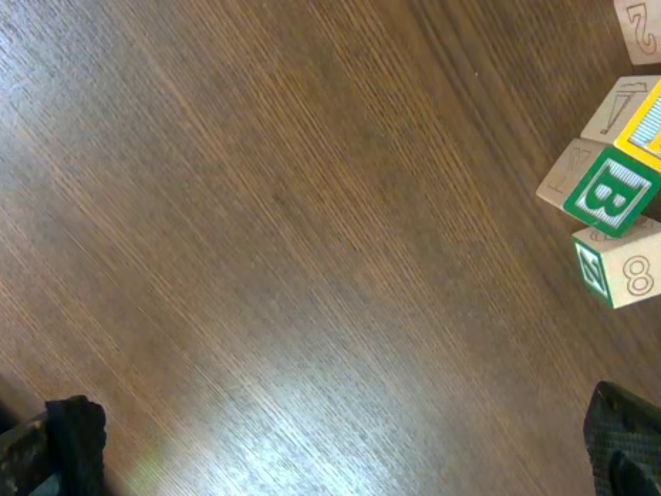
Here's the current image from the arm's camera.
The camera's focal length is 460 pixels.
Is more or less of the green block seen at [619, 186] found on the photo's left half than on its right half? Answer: less
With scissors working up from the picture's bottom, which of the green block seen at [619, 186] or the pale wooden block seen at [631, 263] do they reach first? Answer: the pale wooden block
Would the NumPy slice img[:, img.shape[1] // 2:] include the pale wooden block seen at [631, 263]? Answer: yes
